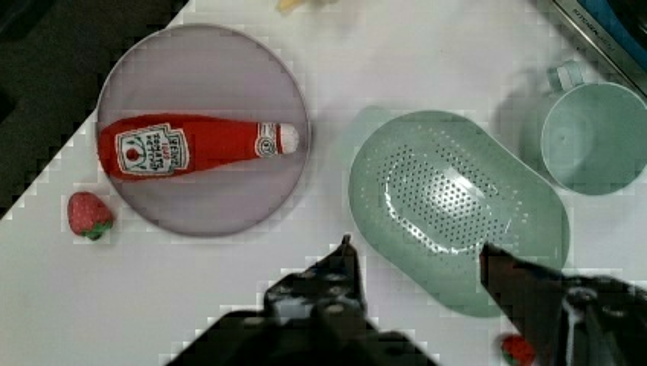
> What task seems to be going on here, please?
Picking up or sorting kitchen items
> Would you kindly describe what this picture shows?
A dark robotic gripper is over a white table holding a red ketchup bottle-shaped item on a round plate, a green colander, a pale green mug and strawberries.
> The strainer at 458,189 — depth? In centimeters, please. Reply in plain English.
54.8 centimeters.
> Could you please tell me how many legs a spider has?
A spider has eight legs.
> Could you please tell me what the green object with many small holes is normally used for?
Draining or rinsing food
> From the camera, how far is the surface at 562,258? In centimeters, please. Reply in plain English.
Looks like 51.9 centimeters.
